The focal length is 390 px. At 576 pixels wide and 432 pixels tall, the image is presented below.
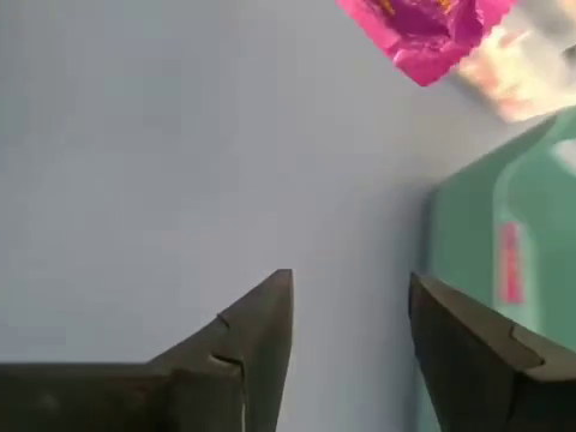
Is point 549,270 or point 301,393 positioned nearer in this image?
point 301,393

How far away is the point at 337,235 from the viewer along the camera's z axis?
26.3cm

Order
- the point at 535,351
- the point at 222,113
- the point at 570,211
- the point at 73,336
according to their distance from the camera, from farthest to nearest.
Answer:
the point at 570,211
the point at 222,113
the point at 73,336
the point at 535,351

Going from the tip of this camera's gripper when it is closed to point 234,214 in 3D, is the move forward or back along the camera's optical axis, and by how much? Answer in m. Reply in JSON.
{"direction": "forward", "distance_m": 0.122}

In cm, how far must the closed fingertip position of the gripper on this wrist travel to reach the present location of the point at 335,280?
14.8

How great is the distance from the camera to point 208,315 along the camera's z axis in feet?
0.682

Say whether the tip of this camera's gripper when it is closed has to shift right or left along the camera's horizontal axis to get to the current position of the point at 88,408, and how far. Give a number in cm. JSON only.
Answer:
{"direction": "left", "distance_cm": 3.8}

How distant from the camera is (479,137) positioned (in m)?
0.383

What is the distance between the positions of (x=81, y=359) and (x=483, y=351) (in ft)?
0.562

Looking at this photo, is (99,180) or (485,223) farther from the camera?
(485,223)

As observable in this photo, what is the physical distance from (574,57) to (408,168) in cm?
28.4

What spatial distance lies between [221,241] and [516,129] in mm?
381

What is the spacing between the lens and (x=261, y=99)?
0.259 metres

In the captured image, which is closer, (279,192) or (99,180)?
(99,180)

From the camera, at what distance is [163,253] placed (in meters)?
0.205

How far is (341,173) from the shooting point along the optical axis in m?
0.278

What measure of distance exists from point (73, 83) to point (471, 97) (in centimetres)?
35.8

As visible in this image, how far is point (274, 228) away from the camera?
24.0 centimetres

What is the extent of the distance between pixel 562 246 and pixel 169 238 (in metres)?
0.357

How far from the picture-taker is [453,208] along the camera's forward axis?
28.2cm

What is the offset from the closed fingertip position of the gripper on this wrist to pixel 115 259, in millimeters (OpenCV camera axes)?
(-102, 2, 85)

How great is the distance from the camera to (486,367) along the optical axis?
6.4 centimetres

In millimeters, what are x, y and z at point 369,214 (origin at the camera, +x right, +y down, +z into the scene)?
(60, -1, 283)

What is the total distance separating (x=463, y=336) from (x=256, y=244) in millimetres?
168

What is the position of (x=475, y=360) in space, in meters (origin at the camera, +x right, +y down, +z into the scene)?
(0.034, 0.026, 0.068)

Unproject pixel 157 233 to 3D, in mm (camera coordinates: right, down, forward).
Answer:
(-66, 9, 206)

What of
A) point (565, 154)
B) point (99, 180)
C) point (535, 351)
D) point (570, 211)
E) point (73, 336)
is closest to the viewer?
point (535, 351)
